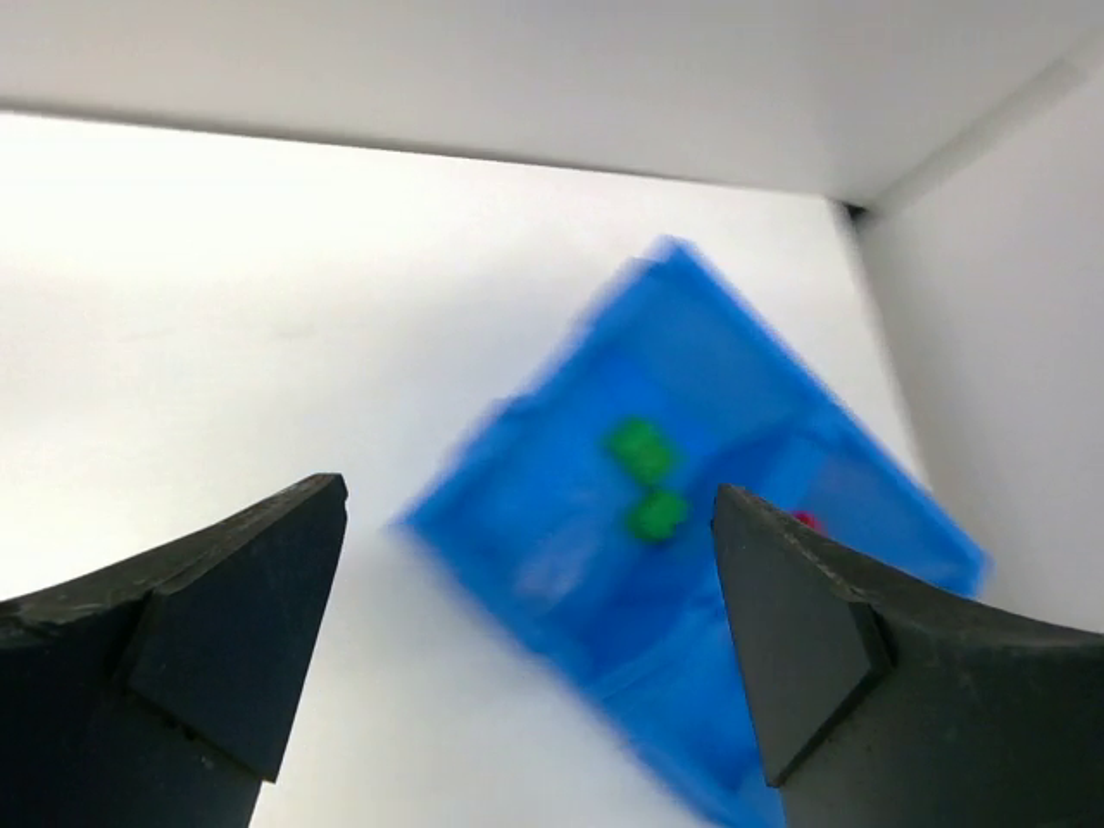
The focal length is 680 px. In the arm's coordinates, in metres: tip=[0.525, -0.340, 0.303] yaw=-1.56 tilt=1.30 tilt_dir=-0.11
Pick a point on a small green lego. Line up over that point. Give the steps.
Small green lego: pixel (658, 516)
Going straight down, the gripper lands at: (342, 617)
Error right in the image ~ 0.195 m
Error up in the image ~ 0.074 m
Image right, in the arm's axes = (cos(yaw), sin(yaw)) = (cos(-1.56), sin(-1.56)) = (0.011, -1.000)
Image up, in the arm's axes = (-sin(yaw), cos(yaw)) = (1.000, 0.011)
Move = error right * image right + error up * image up = 0.195 * (0.011, -1.000) + 0.074 * (1.000, 0.011) = (0.076, -0.194) m
Goal = tip + move = (0.525, -0.340) + (0.076, -0.194) = (0.601, -0.534) m
Length of the move = sqrt(0.076**2 + (-0.194)**2) = 0.208 m
Lined up before moving (within 0.02 m)? 0.208 >= 0.02, so no
